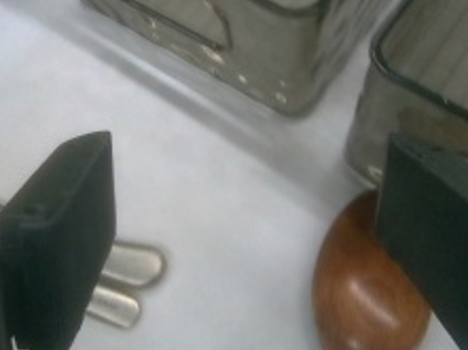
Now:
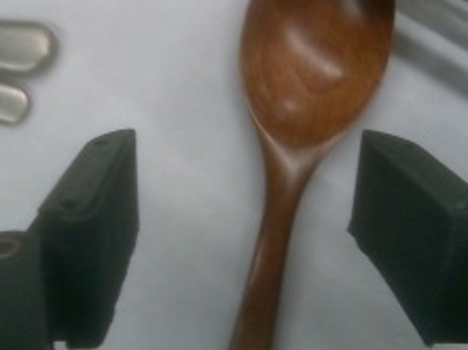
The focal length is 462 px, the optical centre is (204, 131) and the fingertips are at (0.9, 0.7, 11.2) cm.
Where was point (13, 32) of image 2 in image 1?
[135, 253]
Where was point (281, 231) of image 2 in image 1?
out of view
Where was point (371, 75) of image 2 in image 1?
[419, 317]
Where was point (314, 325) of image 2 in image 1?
out of view
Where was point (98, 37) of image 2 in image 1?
[199, 261]
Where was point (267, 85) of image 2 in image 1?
[334, 318]
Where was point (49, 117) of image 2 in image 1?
[155, 325]
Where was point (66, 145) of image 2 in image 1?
out of view
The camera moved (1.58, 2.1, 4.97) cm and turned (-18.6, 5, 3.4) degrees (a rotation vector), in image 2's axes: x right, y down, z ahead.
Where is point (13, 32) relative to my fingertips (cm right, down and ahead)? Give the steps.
Match in image 1: (135, 253)
Lens distortion: small
With the camera's turn undone = (135, 253) rotated by (18.6, -5, -3.4) degrees = (99, 106)
Shift in x = 99 − 13 = 86 px
Pixels from centre = 99 − 204 = -105 px
Depth = (focal length × move right − pixels from centre × move ahead) / shift = (462 × 1.58 − (-105) × 4.97) / 86 = (729.96 − (-521.85)) / 86 = 1251.81 / 86 = 14.6 cm
Right of the camera = (x − centre x) × depth / focal length = (13 − 204) × 14.6 / 462 = -6.0 cm
Down from the camera = (y − centre y) × depth / focal length = (32 − 131) × 14.6 / 462 = -3.1 cm
Offset = (right, down, depth) − fingertips = (-6.0, -3.1, 14.6) − (0.9, 0.7, 11.2) = (-6.9, -3.8, 3.4) cm
Would the fingertips close on that exact spot? no
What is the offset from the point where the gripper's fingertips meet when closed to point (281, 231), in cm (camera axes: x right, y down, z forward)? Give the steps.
Match in image 1: out of view, so can't triangulate
Estimated depth ≈ 13.1 cm
Right of the camera = (x − centre x) × depth / focal length = (281 − 204) × 13.1 / 462 = 2.2 cm
Down from the camera = (y − centre y) × depth / focal length = (231 − 131) × 13.1 / 462 = 2.8 cm
Offset = (right, down, depth) − fingertips = (2.2, 2.8, 13.1) − (0.9, 0.7, 11.2) = (1.3, 2.1, 1.9) cm
Would the fingertips close on that exact spot? no
